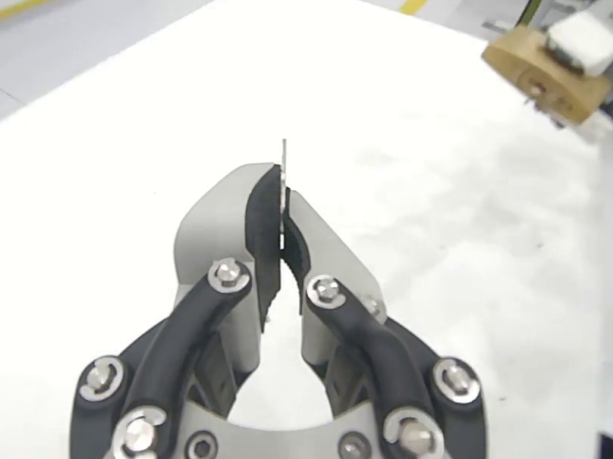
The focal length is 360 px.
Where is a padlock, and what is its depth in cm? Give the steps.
Pixel: (545, 72)
Endpoints: (495, 38), (595, 110)
Span in the image = sqrt((595 - 495)**2 + (110 - 38)**2) = 123 px
Actual span ~ 4.5 cm
Distance from the camera = focal length * actual span / span in the image = 360 * 4.5 / 123 = 13.2 cm
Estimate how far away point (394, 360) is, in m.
0.073
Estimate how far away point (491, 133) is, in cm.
42.9
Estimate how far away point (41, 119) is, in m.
0.383
